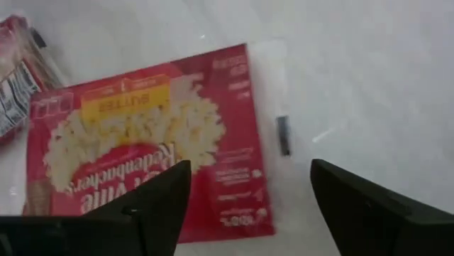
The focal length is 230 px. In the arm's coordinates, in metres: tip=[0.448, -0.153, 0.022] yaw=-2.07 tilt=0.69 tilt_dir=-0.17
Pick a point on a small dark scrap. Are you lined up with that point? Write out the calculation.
Small dark scrap: at (284, 135)
Where the gripper would land if lowered vertically: (251, 168)
Gap right in the image ~ 0.017 m
Gap up in the image ~ 0.021 m
Image right, in the arm's axes = (cos(yaw), sin(yaw)) = (cos(-2.07), sin(-2.07)) = (-0.479, -0.878)
Image up, in the arm's axes = (-sin(yaw), cos(yaw)) = (0.878, -0.479)
Move = gap right * image right + gap up * image up = 0.017 * (-0.479, -0.878) + 0.021 * (0.878, -0.479) = (0.010, -0.025) m
Target = tip + move = (0.448, -0.153) + (0.010, -0.025) = (0.458, -0.178) m
Length of the move = sqrt(0.010**2 + (-0.025)**2) = 0.027 m
Lined up (within 0.02 m)? 0.027 >= 0.02, so no
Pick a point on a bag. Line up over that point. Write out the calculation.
Bag: at (148, 135)
Where the gripper would land if lowered vertically: (251, 168)
Gap right in the image ~ -0.058 m
Gap up in the image ~ 0.020 m
Image right, in the arm's axes = (cos(yaw), sin(yaw)) = (cos(-2.07), sin(-2.07)) = (-0.479, -0.878)
Image up, in the arm's axes = (-sin(yaw), cos(yaw)) = (0.878, -0.479)
Move = gap right * image right + gap up * image up = -0.058 * (-0.479, -0.878) + 0.020 * (0.878, -0.479) = (0.045, 0.041) m
Target = tip + move = (0.448, -0.153) + (0.045, 0.041) = (0.493, -0.112) m
Length of the move = sqrt(0.045**2 + 0.041**2) = 0.061 m
Lined up before moving (within 0.02 m)? 0.061 >= 0.02, so no
